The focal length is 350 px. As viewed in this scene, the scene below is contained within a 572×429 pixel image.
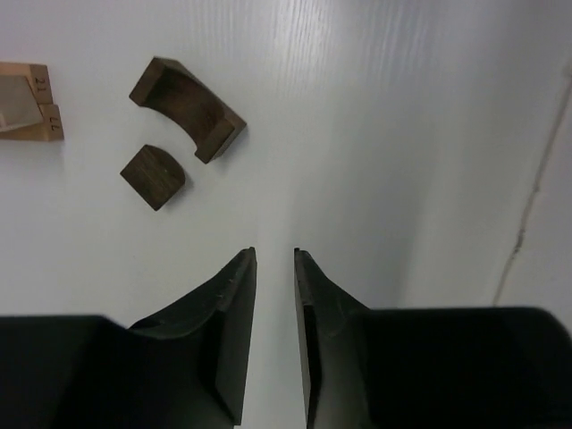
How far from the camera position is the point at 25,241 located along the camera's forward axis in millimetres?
283

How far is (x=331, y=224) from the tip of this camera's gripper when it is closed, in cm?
9.9

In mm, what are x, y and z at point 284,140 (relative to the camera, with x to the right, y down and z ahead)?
(-3, -48, 227)

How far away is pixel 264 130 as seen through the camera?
22.6 centimetres

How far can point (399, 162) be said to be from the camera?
0.221 m

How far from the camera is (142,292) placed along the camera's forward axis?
28.4cm

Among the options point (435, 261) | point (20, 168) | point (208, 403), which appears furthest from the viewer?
point (20, 168)

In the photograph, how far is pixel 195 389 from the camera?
66mm

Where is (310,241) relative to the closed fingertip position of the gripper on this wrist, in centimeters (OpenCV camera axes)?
(2.2, 0.0, 9.8)

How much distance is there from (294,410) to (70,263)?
227mm

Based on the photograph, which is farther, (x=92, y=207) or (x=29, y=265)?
(x=29, y=265)

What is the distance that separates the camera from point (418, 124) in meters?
0.212

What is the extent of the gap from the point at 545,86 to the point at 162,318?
23.0cm

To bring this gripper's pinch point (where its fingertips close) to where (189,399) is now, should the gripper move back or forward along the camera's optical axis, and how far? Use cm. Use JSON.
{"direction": "back", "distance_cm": 8.5}

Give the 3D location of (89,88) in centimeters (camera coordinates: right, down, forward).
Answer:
(-13.4, -8.5, 23.3)

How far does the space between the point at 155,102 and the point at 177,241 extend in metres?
0.103

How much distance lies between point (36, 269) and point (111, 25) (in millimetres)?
207

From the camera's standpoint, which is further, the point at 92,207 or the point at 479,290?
the point at 92,207

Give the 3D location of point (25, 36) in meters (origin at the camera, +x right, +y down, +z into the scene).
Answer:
(-0.173, -0.117, 0.227)

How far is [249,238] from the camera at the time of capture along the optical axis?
0.832 feet

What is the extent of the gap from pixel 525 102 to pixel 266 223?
0.573ft

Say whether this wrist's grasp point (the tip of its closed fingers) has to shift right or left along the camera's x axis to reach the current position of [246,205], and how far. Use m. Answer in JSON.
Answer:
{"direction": "left", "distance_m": 0.023}

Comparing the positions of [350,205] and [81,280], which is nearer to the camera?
[350,205]

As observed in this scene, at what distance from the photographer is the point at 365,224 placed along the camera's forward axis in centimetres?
23.8

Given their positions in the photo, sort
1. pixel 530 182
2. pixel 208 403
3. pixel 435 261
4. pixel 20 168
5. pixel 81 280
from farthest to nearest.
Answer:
pixel 81 280
pixel 20 168
pixel 435 261
pixel 530 182
pixel 208 403

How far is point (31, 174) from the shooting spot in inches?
10.29
